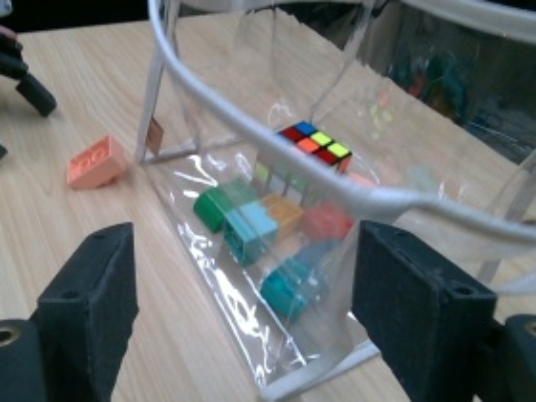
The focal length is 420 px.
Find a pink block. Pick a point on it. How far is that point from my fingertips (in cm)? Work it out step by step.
Where the fingertips would meet: pixel (244, 246), depth ≈ 11.2 cm
Pink block: pixel (98, 163), depth ≈ 34.9 cm
Ahead = object depth - fingertip depth = 34.9 - 11.2 = 23.7 cm
Right of the fingertips ≈ -10.3 cm
Down from the fingertips ≈ -5.6 cm
Straight-line distance = sqrt(ahead^2 + right^2 + down^2) = sqrt(23.7^2 + (-10.3)^2 + (-5.6)^2) = 26.4 cm
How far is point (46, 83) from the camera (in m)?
0.474
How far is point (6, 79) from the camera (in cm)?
47.0
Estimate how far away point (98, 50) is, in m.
0.542
